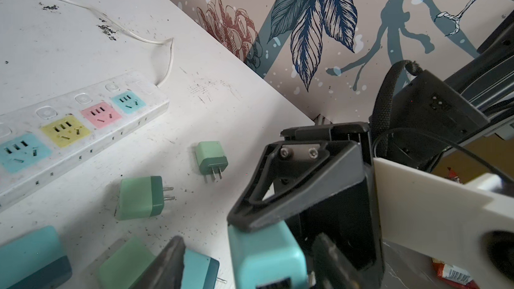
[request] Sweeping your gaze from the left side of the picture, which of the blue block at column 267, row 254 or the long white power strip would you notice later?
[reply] the blue block
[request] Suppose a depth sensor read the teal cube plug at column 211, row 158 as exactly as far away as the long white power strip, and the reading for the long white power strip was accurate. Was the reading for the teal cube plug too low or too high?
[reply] too low
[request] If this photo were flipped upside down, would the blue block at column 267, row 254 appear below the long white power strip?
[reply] no
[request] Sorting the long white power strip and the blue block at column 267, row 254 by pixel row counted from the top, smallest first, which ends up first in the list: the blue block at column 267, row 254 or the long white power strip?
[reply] the long white power strip
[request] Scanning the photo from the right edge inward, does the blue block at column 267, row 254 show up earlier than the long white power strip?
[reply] yes
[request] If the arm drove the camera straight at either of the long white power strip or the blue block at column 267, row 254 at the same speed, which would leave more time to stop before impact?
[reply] the long white power strip
